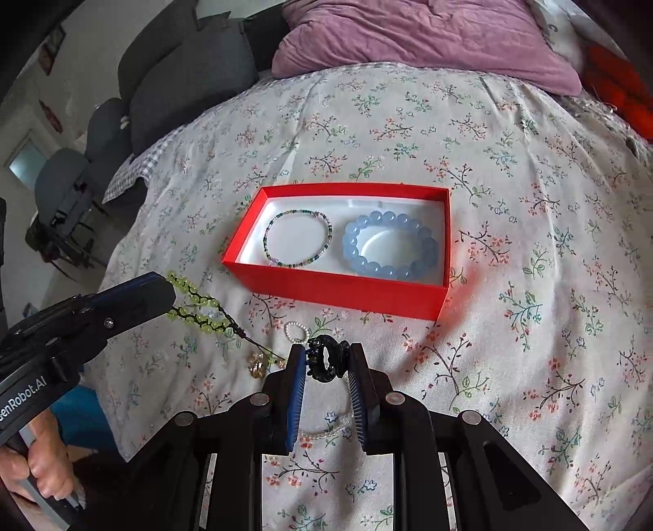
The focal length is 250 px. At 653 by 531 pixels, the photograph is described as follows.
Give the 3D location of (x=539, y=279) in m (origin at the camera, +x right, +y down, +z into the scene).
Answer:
(0.189, -0.008, 0.166)

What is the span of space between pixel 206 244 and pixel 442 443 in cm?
31.9

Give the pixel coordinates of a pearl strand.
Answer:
(326, 428)

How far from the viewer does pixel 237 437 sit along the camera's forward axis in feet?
0.195

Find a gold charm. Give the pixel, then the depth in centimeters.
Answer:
(258, 365), 21.2 centimeters

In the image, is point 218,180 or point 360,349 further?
point 218,180

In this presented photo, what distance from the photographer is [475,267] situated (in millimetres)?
193

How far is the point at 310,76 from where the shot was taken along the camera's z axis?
41.2 centimetres

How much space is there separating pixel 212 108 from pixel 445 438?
3.198ft

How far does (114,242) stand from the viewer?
1.138 m

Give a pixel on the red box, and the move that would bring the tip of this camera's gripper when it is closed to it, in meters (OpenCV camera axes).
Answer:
[347,288], offset (0.013, -0.036, 0.048)

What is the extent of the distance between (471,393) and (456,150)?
0.887ft

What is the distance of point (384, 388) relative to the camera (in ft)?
0.281

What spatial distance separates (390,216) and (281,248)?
0.094m

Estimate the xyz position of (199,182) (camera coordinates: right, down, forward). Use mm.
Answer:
(-236, -193, 391)

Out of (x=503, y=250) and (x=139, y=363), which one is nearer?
(x=503, y=250)

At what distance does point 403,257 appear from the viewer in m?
0.177

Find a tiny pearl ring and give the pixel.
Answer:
[294, 330]

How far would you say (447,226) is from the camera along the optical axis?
0.162m

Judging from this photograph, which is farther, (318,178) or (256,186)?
(256,186)

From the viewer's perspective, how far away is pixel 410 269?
0.554 feet
